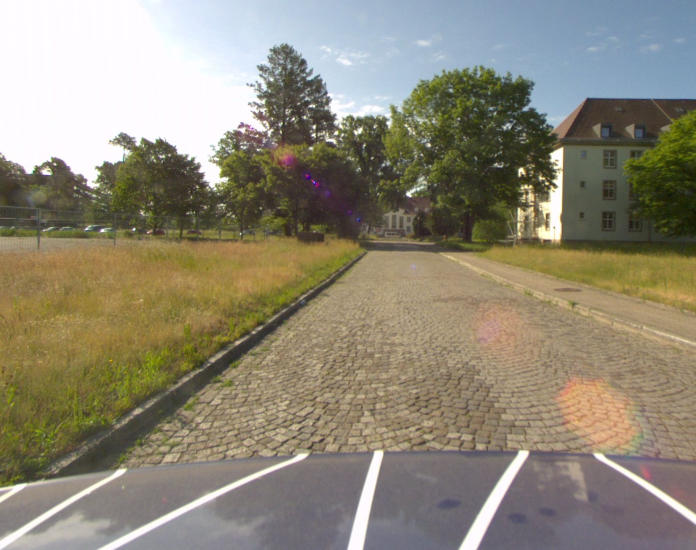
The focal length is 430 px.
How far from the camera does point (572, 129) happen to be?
46.5m

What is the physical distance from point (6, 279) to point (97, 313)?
7.51 feet

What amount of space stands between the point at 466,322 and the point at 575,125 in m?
49.9

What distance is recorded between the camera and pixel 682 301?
29.3 ft

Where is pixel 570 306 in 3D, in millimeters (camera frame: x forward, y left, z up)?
(9510, -5107, -700)

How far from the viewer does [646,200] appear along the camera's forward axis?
41012 millimetres

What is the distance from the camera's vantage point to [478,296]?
1130 centimetres

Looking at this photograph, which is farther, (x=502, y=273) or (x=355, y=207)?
(x=355, y=207)

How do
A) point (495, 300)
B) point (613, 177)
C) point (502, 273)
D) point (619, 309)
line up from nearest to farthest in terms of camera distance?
1. point (619, 309)
2. point (495, 300)
3. point (502, 273)
4. point (613, 177)

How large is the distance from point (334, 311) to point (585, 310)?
17.9 ft

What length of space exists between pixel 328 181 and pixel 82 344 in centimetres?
4051

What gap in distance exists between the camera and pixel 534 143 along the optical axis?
38021mm

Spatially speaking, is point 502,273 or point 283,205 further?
point 283,205

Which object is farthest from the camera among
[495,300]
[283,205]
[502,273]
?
[283,205]

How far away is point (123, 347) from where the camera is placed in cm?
540

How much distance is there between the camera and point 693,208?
109 feet

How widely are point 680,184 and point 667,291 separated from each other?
131 feet

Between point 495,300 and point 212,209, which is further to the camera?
point 212,209

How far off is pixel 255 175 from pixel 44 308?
136ft

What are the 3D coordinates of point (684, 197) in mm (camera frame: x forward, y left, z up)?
(35941, -30462, 6991)

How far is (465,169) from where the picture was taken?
3727 cm

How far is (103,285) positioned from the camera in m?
8.43

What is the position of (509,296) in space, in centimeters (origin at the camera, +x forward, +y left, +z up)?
(1185, -457, -59)
